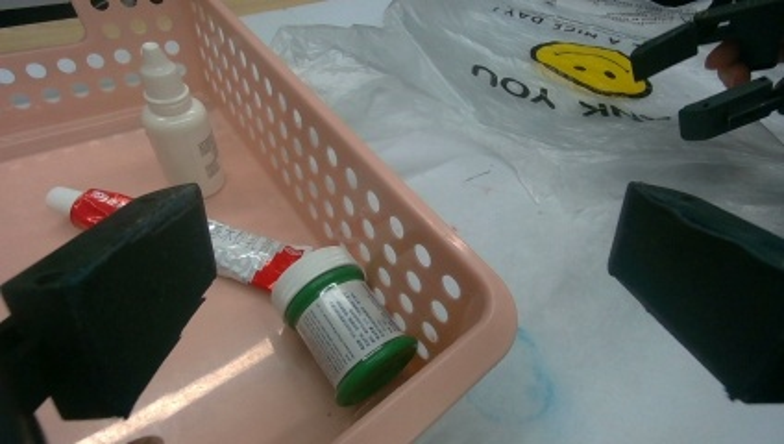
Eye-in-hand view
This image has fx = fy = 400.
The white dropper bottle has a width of 0.030 m.
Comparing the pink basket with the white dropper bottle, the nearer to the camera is the pink basket.
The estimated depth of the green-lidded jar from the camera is 0.148 m.
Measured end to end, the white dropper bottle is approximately 0.082 m.
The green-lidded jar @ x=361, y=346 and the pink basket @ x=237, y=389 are 0.063 m apart.
